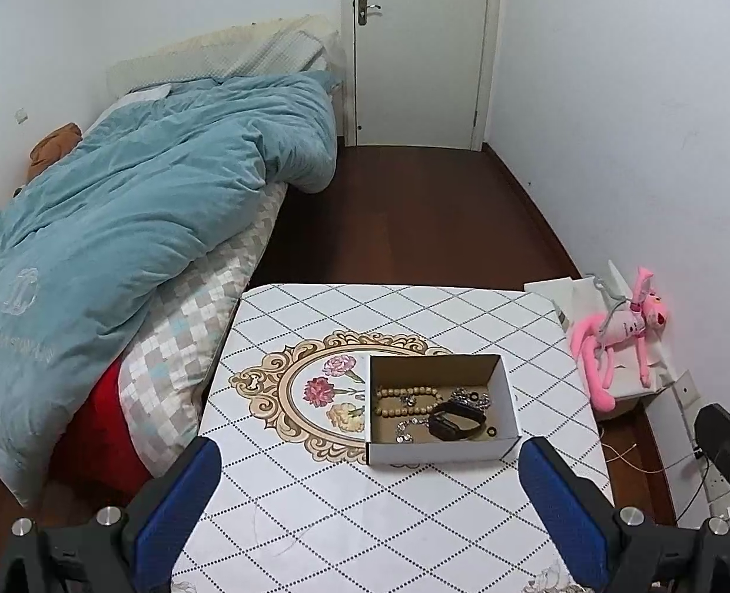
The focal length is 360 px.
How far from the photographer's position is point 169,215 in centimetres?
53.6

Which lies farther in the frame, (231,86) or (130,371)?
(231,86)

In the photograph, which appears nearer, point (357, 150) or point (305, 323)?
point (305, 323)

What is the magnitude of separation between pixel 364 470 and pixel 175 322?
37.9cm

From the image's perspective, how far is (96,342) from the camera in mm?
406

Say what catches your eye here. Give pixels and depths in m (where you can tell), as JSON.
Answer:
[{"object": "black band", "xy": [456, 425]}, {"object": "box", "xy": [438, 452], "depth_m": 0.378}, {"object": "worktop", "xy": [341, 522], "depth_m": 0.355}, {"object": "quilt", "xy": [100, 263], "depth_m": 0.435}]

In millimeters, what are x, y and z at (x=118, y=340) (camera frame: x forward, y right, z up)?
(446, -367, -56)

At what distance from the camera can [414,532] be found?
1.132ft

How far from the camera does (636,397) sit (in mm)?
779

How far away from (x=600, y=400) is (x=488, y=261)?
831mm

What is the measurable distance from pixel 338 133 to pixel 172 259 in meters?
2.008

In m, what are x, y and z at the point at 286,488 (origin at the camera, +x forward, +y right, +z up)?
(0.384, -0.096, -0.229)

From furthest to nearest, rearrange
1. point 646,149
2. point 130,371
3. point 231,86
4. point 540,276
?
1. point 231,86
2. point 540,276
3. point 646,149
4. point 130,371

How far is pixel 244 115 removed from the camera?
1.095 m

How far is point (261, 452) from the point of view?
41.8cm

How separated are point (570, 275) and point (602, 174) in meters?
0.448

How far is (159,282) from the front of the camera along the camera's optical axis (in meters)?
0.512

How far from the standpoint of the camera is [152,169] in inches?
27.12
